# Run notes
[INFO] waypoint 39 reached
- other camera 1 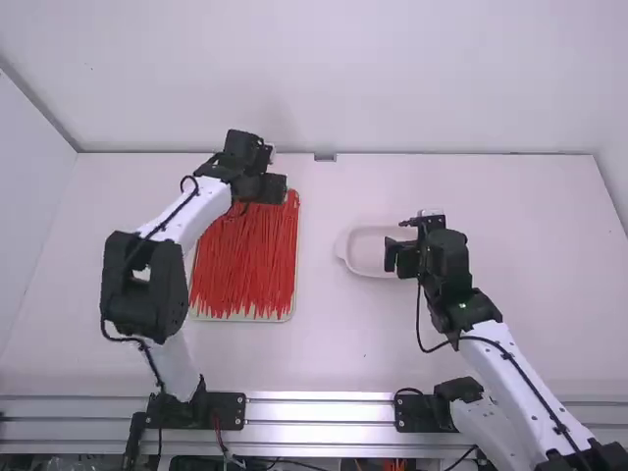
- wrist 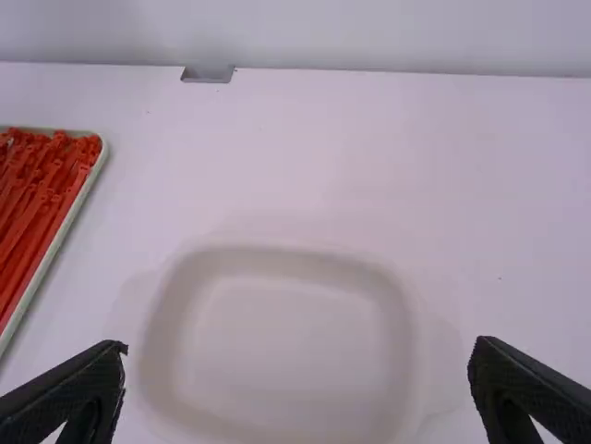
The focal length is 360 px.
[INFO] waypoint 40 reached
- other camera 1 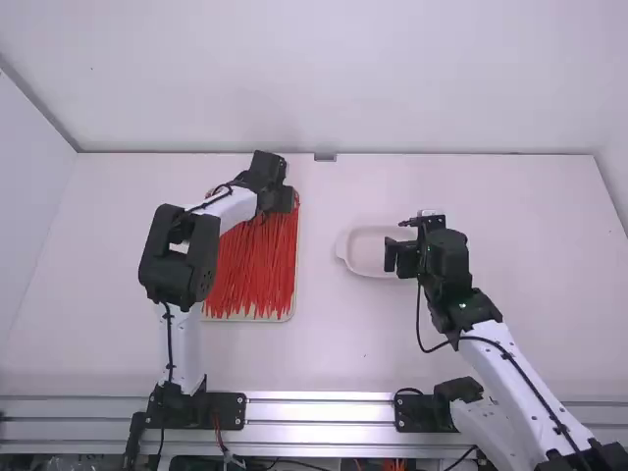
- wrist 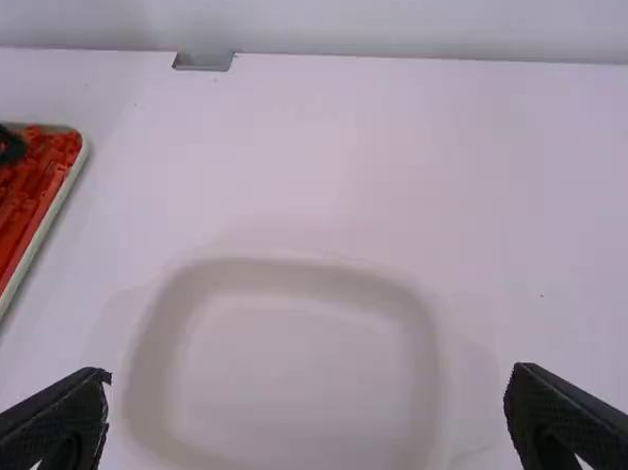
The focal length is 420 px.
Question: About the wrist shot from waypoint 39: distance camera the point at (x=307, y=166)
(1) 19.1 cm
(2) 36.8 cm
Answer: 2

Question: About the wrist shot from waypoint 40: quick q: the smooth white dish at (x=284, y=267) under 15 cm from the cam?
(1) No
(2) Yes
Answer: 1

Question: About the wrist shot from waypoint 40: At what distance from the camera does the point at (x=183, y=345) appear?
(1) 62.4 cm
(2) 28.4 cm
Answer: 2

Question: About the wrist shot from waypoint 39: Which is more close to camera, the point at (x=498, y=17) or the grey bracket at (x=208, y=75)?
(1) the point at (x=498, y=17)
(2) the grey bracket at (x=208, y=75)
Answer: 1

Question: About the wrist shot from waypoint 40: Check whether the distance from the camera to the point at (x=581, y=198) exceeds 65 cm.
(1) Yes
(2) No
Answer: 2

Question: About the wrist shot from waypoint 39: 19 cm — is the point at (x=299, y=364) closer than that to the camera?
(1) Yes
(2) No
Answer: 2

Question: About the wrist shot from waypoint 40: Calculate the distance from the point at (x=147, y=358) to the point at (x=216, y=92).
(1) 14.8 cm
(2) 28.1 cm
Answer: 2

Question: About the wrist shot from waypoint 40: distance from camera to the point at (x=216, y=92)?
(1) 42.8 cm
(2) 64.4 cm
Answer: 1

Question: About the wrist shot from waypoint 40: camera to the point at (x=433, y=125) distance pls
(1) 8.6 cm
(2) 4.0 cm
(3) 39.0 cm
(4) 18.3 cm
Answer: 3

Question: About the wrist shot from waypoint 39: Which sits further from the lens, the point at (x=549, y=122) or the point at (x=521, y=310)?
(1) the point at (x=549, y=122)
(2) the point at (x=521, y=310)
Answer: 1

